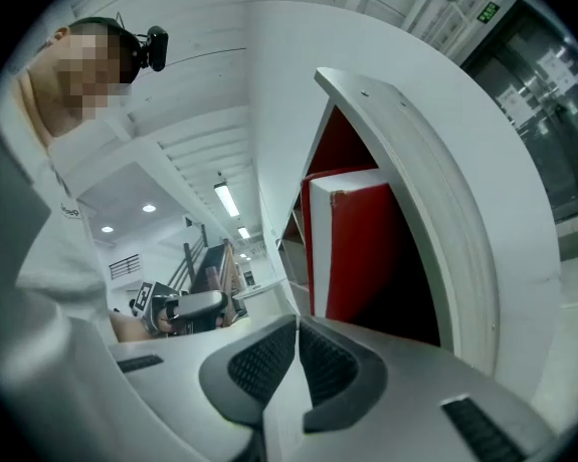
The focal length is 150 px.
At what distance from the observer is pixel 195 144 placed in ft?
5.048

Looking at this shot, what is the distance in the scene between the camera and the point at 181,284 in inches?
132.81

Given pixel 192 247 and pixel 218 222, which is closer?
pixel 218 222

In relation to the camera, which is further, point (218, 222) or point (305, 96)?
point (218, 222)

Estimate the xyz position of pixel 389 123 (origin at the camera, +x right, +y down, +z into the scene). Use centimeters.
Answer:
(7.9, -8.8, 9.3)

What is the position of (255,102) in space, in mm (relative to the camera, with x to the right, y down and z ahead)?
(-265, -971, 957)

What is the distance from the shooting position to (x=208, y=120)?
47.39 inches

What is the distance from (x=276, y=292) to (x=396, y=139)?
1359 mm

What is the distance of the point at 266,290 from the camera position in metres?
1.186

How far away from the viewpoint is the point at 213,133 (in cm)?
151.2

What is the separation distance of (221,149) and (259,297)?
1828 millimetres

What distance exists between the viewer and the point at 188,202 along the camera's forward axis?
2196 millimetres

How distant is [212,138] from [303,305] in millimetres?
1972

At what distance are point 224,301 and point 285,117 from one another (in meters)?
0.656

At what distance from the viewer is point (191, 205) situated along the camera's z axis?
2306mm

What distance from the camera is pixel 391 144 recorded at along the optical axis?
0.285 ft

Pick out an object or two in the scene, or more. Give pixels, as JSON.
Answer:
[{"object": "book", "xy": [353, 252]}]

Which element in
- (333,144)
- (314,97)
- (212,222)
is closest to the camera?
(333,144)
